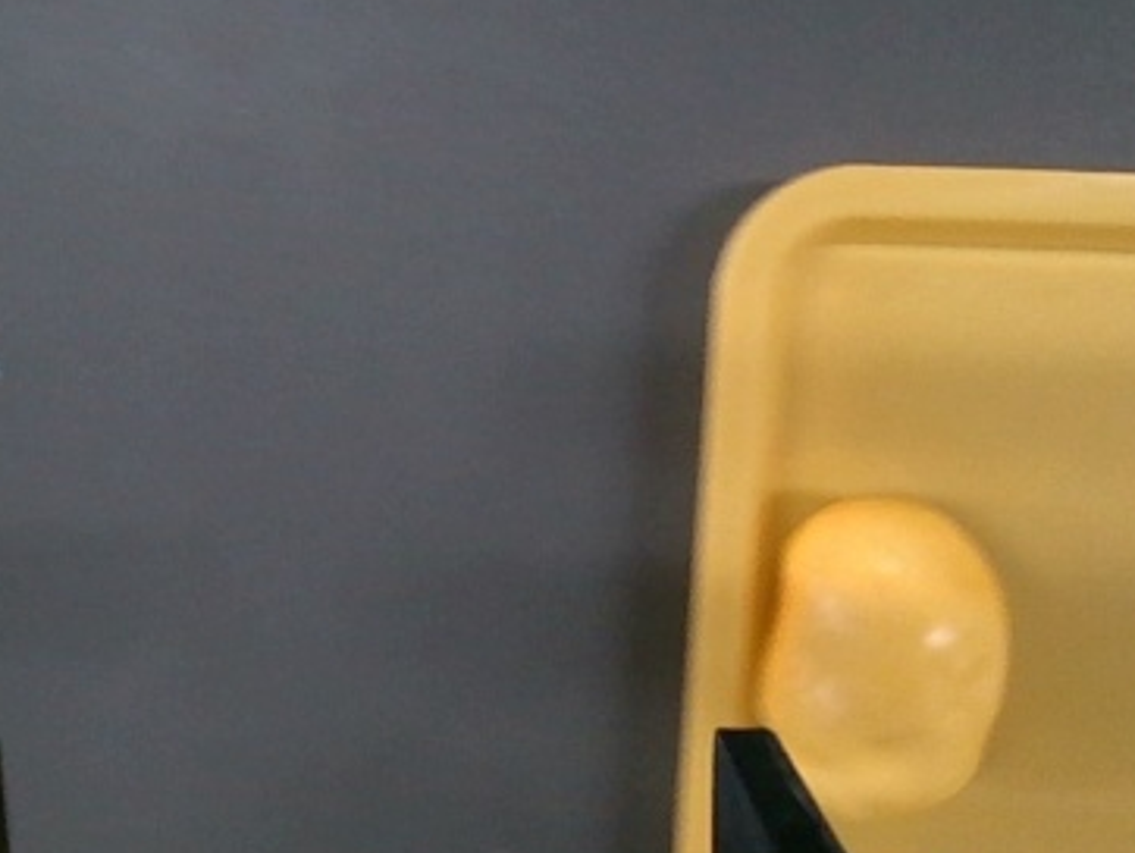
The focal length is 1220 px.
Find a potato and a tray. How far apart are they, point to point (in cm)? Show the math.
Potato: pixel (882, 653), depth: about 32.5 cm
Tray: pixel (1124, 308), depth: about 35.3 cm
Difference in the image plane: about 12.4 cm
Depth difference = 35.3 - 32.5 = 2.8 cm
Total distance = sqrt(difference in the image plane^2 + depth difference^2) = sqrt(12.4^2 + 2.8^2) = 12.7 cm
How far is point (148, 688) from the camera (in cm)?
40.9
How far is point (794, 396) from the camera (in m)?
0.366
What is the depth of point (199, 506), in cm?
39.5
